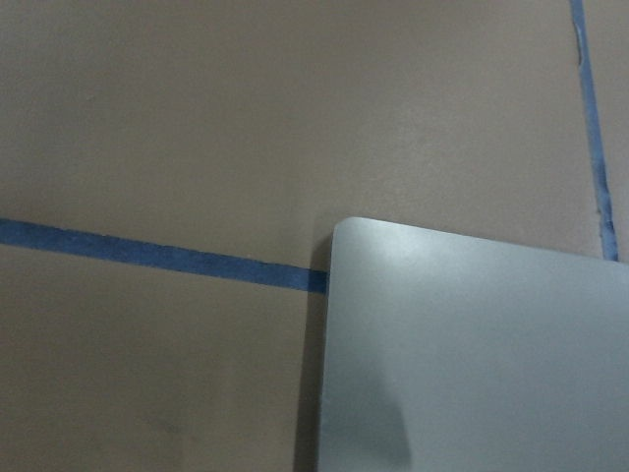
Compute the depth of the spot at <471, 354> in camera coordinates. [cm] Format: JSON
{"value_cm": 19.7}
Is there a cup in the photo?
No, there isn't.
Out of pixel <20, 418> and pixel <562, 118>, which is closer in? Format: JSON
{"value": "pixel <20, 418>"}
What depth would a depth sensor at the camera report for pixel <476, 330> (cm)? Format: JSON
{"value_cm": 20.1}
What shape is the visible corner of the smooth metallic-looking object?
The corner is slightly rounded.
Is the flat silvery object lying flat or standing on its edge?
It is lying flat on the surface.
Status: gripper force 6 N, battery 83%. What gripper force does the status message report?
The reported gripper force is 6 N.
